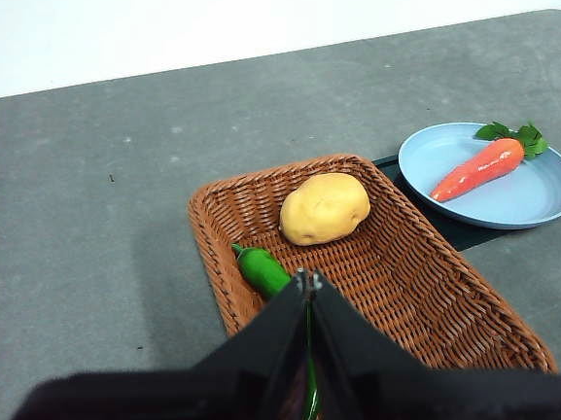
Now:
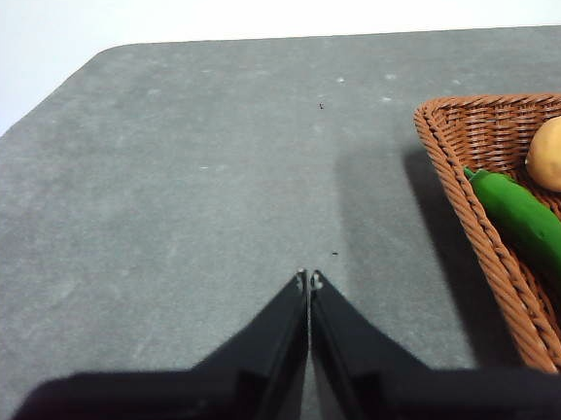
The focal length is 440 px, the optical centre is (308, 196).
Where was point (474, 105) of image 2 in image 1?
[237, 185]
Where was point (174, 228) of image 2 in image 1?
out of view
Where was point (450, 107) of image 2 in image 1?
[218, 191]
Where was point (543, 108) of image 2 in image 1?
[289, 176]
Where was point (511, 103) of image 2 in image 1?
[265, 178]
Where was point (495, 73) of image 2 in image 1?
[266, 113]
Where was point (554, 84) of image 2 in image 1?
[312, 119]
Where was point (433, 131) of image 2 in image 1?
[201, 227]
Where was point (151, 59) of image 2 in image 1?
out of view
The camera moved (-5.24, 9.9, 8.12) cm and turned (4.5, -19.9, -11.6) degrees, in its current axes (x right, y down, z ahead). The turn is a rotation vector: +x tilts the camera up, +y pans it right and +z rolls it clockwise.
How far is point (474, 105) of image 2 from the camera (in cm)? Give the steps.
Same point in image 1: (237, 185)
Lens distortion: small
With the camera's turn undone = (237, 185) rotated by (-4.5, 19.9, 11.6) degrees = (391, 221)
Parallax in y = 221 − 105 = 116 px
Pixels from centre = 221 − 196 = 25 px
Depth = (focal length × move down − pixels from centre × move ahead) / parallax = (440 × 9.9 − 25 × 8.12) / 116 = (4356 − 203) / 116 = 4153 / 116 = 35.8 cm
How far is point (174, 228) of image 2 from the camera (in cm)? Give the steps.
Same point in image 1: out of view, so can't triangulate
Depth ≈ 33.6 cm
